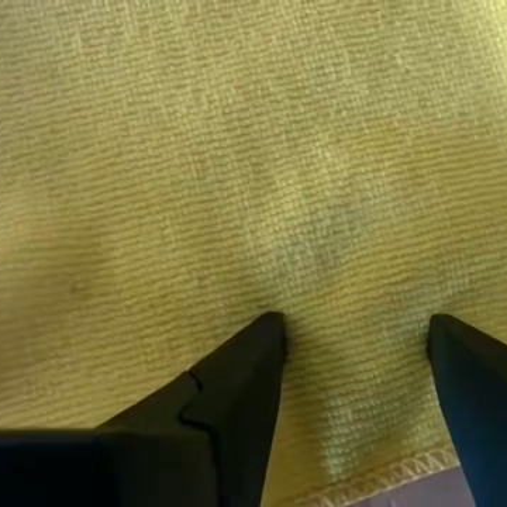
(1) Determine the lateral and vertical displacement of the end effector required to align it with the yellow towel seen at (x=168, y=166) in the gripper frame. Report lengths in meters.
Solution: Go 0.045 meters to the left and 0.039 meters up.
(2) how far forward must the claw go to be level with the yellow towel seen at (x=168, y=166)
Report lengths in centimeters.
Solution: 0.9 centimeters or so.
